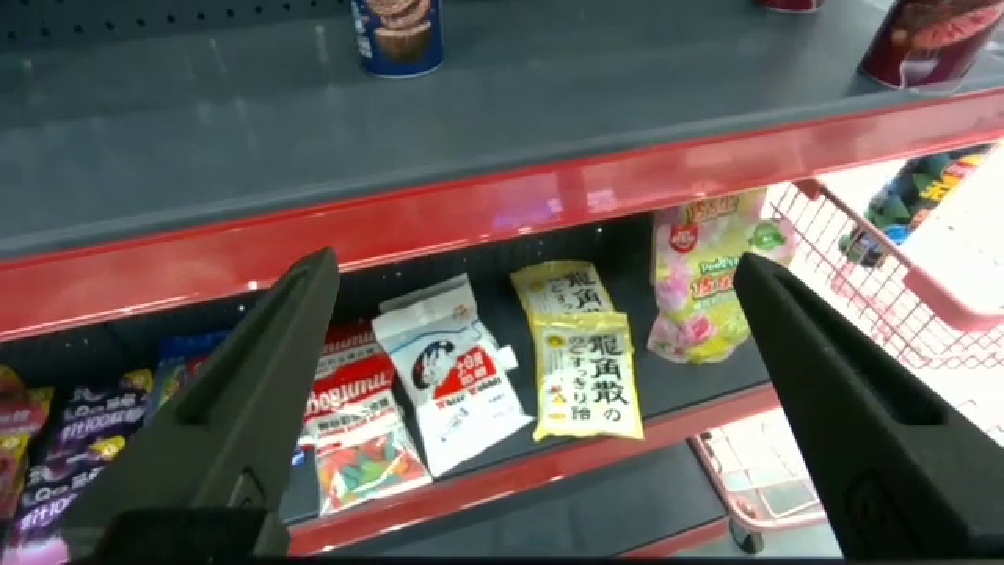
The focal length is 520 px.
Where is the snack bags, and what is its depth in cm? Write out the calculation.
Location: (581, 369)
Edges: (537, 377), (635, 375)
Size in the image = √((635 - 537)² + (377 - 375)²) = 98 px
True size ≈ 12.6 cm
Distance = focal length × true size / size in the image = 520 × 12.6 / 98 = 66.9 cm
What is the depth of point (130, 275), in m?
0.269
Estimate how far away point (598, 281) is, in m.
0.778
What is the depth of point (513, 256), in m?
0.785
